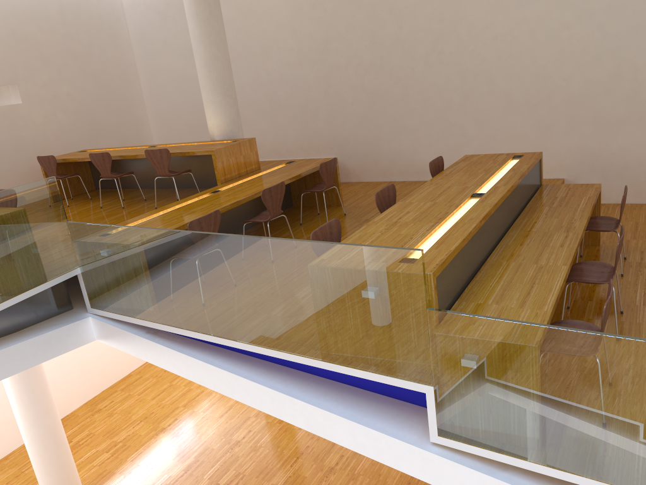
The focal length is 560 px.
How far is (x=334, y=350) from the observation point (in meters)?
3.31

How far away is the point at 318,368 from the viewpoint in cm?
377

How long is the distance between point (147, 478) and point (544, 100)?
22.1ft

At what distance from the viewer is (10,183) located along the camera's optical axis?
784 centimetres

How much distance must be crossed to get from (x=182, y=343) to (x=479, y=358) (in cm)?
240

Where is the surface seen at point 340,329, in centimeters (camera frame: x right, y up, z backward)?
(10, -50, -323)

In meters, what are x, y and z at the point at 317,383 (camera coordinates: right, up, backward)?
(-0.04, -0.94, -3.71)

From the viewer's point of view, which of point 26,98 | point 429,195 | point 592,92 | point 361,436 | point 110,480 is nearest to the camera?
point 361,436

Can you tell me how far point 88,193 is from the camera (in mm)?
8210

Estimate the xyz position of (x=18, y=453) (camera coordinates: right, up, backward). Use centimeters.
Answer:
(-433, -300, -795)

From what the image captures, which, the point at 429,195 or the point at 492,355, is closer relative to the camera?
the point at 492,355

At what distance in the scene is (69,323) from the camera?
462 cm

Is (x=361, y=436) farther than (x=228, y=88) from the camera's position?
No

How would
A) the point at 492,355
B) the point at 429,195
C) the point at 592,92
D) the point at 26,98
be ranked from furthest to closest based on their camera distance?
the point at 26,98, the point at 592,92, the point at 429,195, the point at 492,355

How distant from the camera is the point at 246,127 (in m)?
8.89

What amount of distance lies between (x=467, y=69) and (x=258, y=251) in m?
4.68

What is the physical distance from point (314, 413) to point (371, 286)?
40.8 inches

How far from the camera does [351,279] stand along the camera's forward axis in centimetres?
306

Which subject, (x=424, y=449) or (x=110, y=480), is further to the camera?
(x=110, y=480)

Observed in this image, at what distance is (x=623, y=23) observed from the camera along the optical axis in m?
5.97

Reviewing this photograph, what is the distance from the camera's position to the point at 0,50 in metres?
7.65

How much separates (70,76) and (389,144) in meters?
5.00

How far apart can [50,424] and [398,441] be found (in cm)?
493
